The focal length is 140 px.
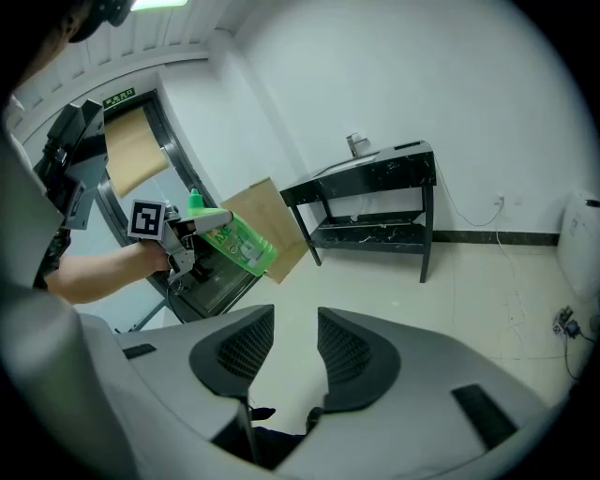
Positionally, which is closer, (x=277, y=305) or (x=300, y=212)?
(x=277, y=305)

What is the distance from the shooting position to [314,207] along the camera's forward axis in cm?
139.5

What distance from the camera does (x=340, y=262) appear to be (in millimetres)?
1333

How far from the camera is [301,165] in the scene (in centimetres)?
126.3

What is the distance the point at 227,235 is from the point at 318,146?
3.916ft

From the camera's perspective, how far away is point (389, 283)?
909 mm

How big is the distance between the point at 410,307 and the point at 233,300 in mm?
1635

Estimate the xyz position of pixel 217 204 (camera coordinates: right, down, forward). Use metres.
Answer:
(-0.813, -0.348, 1.259)

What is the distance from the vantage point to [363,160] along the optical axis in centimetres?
74.8

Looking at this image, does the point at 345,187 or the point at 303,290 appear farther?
the point at 303,290

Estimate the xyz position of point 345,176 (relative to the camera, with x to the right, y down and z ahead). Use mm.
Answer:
(234, -325, 672)

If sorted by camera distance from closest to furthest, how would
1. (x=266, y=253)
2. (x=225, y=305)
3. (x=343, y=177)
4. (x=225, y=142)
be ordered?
(x=266, y=253), (x=343, y=177), (x=225, y=142), (x=225, y=305)

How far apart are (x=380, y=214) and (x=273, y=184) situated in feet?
3.45

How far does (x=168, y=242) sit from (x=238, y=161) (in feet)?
4.08

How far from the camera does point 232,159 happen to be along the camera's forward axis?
110.8 cm

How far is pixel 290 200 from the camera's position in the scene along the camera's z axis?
3.432ft

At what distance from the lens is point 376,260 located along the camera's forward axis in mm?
1147

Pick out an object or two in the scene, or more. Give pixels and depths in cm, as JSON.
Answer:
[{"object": "bottle", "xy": [240, 243], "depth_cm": 28.5}]
